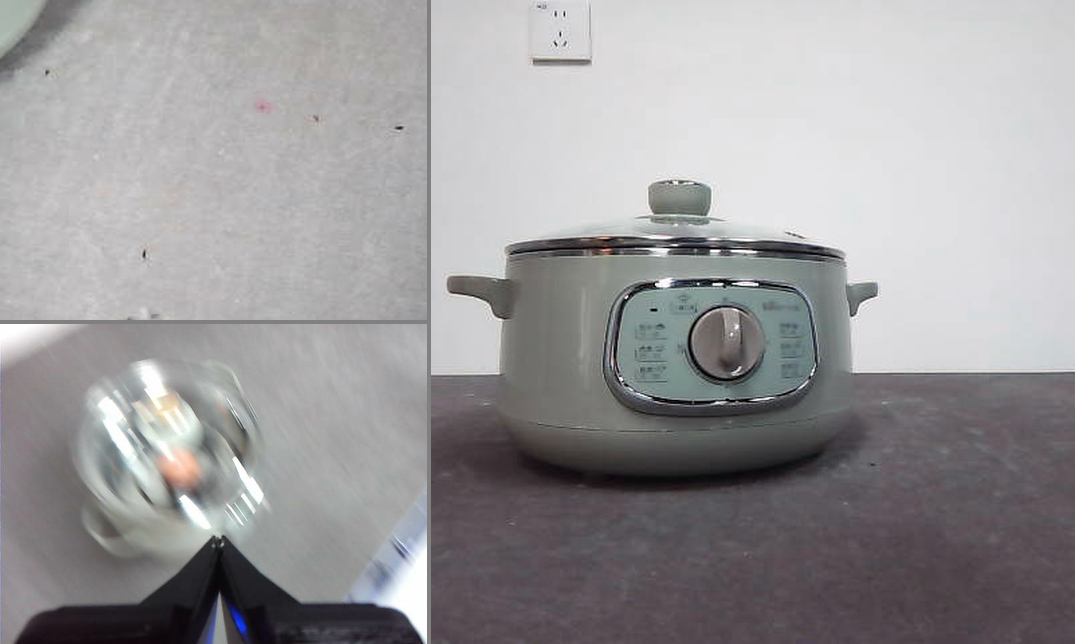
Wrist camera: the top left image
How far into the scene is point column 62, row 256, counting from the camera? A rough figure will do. 16 in
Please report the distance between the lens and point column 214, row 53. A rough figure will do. 19 in
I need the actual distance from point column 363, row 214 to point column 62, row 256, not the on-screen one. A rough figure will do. 7 in
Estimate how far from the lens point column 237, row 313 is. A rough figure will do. 15 in
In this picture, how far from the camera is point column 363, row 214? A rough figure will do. 16 in
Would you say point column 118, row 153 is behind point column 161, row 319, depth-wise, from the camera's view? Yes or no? yes
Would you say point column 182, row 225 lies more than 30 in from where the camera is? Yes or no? no
